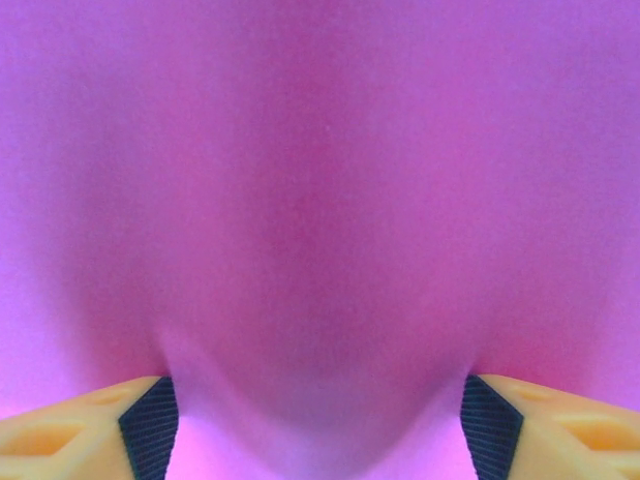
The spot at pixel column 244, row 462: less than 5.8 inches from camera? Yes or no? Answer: yes
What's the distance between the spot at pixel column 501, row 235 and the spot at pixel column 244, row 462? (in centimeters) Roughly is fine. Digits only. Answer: 8
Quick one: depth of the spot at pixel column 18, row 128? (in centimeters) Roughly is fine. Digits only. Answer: 7
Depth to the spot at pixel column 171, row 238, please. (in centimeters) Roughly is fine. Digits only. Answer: 7
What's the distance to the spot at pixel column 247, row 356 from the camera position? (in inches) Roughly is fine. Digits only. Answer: 3
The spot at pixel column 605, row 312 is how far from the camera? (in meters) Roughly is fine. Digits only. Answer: 0.08
